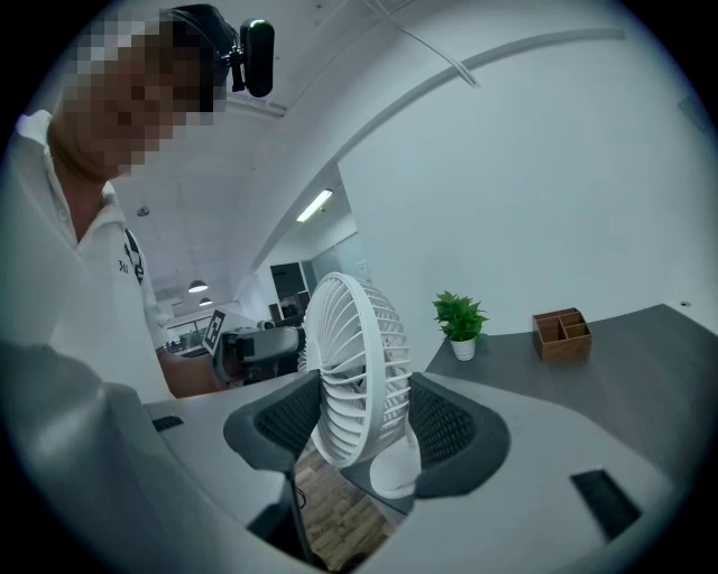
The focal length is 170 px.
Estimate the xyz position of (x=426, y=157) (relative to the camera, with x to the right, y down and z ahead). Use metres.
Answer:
(0.326, -0.685, 0.713)

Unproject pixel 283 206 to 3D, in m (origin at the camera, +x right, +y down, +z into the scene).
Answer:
(-0.877, -0.911, 1.642)

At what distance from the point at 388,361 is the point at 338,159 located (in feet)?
4.741

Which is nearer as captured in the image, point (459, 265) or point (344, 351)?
point (344, 351)

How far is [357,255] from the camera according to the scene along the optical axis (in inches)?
140.14

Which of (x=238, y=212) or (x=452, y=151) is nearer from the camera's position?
(x=452, y=151)

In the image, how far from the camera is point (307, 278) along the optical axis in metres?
4.560

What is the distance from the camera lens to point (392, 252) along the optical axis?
99.0 cm

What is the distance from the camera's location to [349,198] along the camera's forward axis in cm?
110.7

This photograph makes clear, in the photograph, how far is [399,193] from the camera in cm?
86.3

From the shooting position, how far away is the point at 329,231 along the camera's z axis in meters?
3.849

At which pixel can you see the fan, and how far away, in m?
[350, 364], 0.091 m

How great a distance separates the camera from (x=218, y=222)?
292.6 cm

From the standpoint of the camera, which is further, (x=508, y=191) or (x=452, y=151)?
(x=452, y=151)

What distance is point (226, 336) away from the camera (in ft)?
0.554

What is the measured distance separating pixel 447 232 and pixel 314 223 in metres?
3.847

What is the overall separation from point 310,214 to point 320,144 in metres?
2.235

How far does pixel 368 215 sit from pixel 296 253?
389.1 cm
